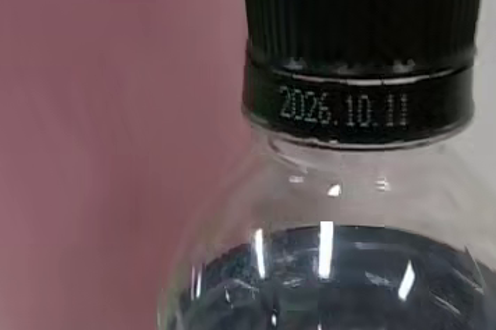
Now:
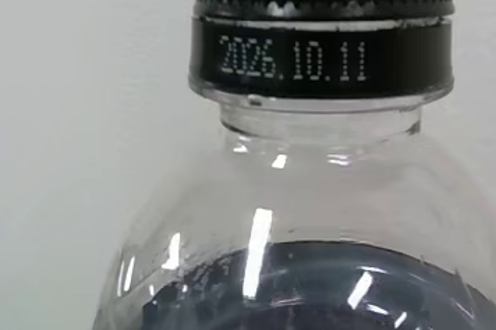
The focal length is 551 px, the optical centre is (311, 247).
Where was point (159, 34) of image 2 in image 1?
out of view
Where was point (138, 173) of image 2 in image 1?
out of view
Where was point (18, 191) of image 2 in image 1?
out of view
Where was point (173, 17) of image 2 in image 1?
out of view
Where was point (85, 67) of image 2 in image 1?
out of view
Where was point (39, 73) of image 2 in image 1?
out of view
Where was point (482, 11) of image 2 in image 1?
out of view
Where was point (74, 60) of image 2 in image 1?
out of view
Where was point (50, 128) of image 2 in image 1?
out of view
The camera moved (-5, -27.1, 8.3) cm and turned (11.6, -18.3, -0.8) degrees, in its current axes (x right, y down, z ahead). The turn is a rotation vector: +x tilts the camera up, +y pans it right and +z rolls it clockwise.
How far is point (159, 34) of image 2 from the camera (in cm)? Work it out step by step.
Same point in image 1: out of view, so can't triangulate
Depth by eye: about 21.5 cm
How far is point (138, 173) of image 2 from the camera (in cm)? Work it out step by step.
Same point in image 1: out of view, so can't triangulate
Depth by eye: about 24.9 cm
